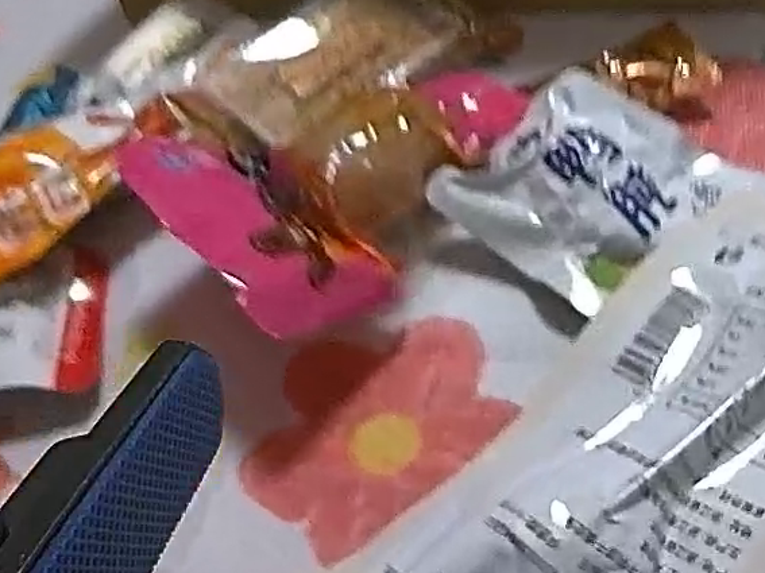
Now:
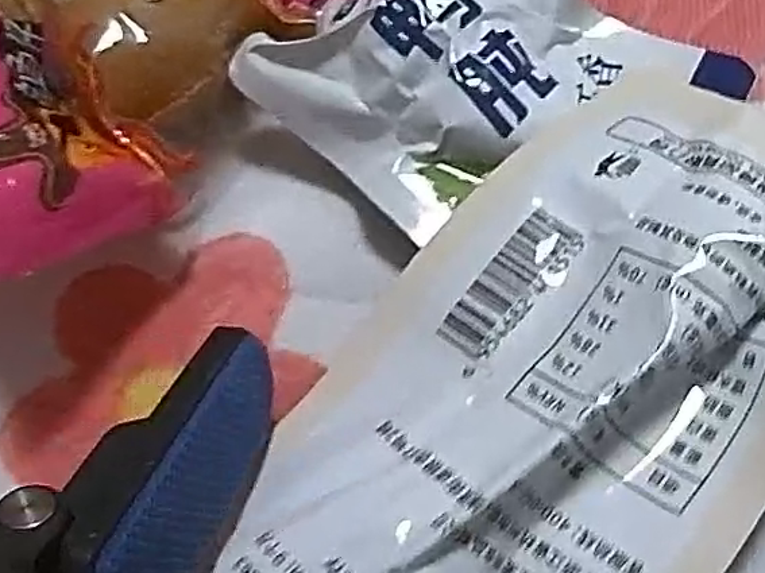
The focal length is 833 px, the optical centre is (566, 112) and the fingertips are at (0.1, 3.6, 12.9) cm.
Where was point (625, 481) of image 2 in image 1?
[748, 458]
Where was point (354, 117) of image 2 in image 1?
[530, 229]
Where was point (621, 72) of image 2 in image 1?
[721, 194]
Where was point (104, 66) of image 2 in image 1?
[339, 188]
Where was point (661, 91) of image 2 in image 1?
[752, 205]
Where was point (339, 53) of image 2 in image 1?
[517, 182]
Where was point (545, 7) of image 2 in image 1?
[664, 148]
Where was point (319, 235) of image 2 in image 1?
[503, 315]
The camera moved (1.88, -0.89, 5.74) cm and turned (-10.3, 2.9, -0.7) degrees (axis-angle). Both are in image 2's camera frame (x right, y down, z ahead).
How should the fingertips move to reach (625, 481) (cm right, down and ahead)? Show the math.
Same point in image 1: (748, 458)
Lens distortion: large, but it has little effect on this depth
With the camera's turn undone = (748, 458) rotated by (10.3, -2.9, 0.7) degrees = (692, 292)
Parallax in y = 292 - 481 = -189 px
Pixels from centre = 292 - 112 = 180 px
Depth = (focal length * move down - pixels from centre * move ahead) / parallax = (833 * (-0.89) - 180 * 5.74) / (-189) = (-741.37 - 1033.2) / (-189) = -1774.57 / (-189) = 9.4 cm
Right of the camera ~ 0.7 cm
Down from the camera ~ 4.5 cm
From the fingertips = (right, down, depth) - fingertips = (0.7, 4.5, 9.4) - (0.1, 3.6, 12.9) = (0.6, 0.9, -3.5) cm
If I closed now, would that point be between the fingertips? maybe
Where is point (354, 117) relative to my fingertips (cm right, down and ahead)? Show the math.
Same point in image 1: (530, 229)
Lens distortion: small
With the camera's turn undone = (530, 229) rotated by (10.3, -2.9, 0.7) degrees = (488, 78)
Parallax in x = 488 - 354 = 134 px
Pixels from centre = 488 - 566 = -78 px
Depth = (focal length * move right - pixels from centre * move ahead) / parallax = (833 * 1.88 - (-78) * 5.74) / 134 = (1566.04 - (-447.72)) / 134 = 2013.76 / 134 = 15.0 cm
Right of the camera = (x - centre x) * depth / focal length = (354 - 566) * 15.0 / 833 = -3.8 cm
Down from the camera = (y - centre y) * depth / focal length = (117 - 112) * 15.0 / 833 = 0.1 cm
From the fingertips = (right, down, depth) - fingertips = (-3.8, 0.1, 15.0) - (0.1, 3.6, 12.9) = (-3.9, -3.5, 2.1) cm
If I closed now, would that point be between the fingertips? no
